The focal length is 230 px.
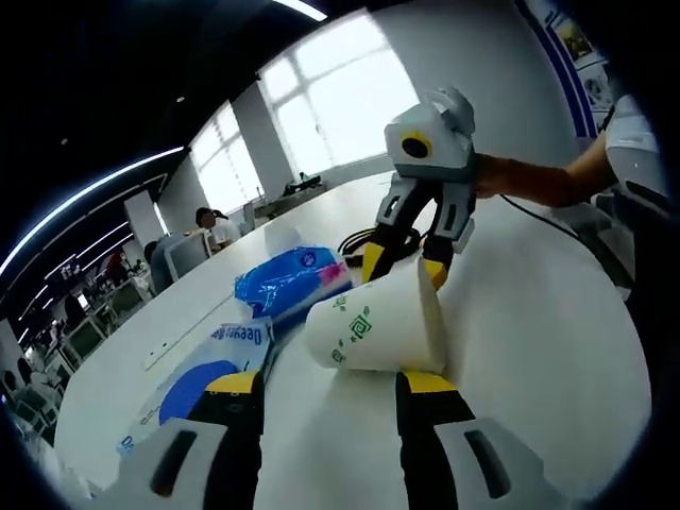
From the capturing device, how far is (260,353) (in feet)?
0.646

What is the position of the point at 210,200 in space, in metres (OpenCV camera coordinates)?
(-2.545, -1.394, 3.915)

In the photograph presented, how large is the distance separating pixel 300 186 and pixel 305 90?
1237mm

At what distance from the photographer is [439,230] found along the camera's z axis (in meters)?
0.170

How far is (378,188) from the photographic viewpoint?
0.902 m

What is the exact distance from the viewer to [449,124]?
0.136 meters

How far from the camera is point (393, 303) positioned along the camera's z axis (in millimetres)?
122

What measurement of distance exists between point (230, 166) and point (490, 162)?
3965 millimetres

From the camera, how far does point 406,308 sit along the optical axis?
0.116 meters

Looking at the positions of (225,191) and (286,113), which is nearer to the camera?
(286,113)

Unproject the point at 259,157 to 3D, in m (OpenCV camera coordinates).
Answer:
(-1.076, -1.564, 2.764)

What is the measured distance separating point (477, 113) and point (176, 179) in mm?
5804

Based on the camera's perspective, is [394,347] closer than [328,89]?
Yes

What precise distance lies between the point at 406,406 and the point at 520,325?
12.0cm

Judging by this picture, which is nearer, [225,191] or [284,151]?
[284,151]

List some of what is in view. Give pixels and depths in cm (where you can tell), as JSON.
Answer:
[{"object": "blue lid", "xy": [208, 378]}, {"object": "white table", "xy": [530, 340]}, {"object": "blue tissue pack", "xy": [291, 278], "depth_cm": 24.6}]

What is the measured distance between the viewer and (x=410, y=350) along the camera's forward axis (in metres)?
0.113

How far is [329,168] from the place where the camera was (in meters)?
2.415
